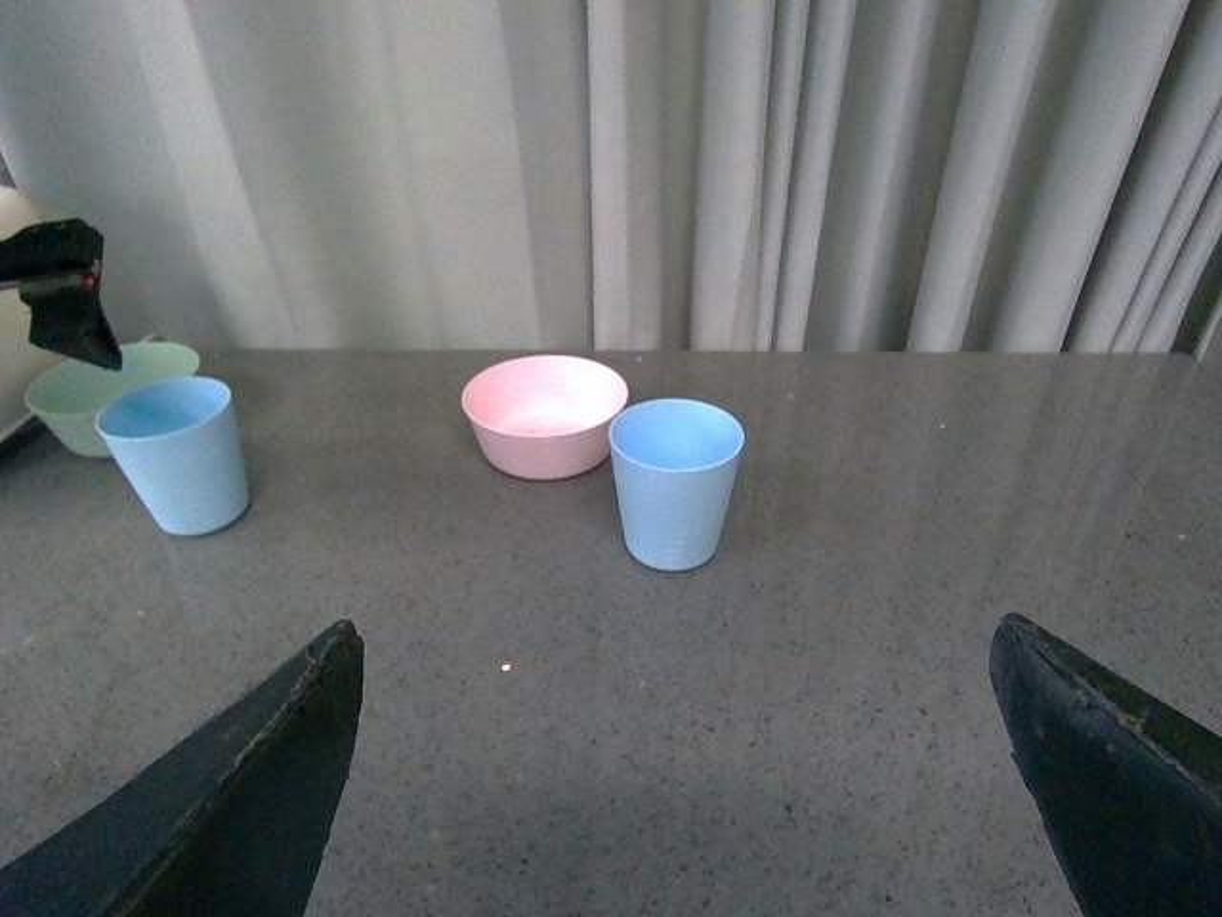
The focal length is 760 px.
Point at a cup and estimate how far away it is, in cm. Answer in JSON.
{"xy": [676, 447], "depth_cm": 47.8}
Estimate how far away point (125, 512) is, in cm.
51.4
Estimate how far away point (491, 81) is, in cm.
59.5
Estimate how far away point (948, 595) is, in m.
0.444
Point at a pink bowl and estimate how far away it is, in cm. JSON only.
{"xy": [541, 411], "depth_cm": 61.0}
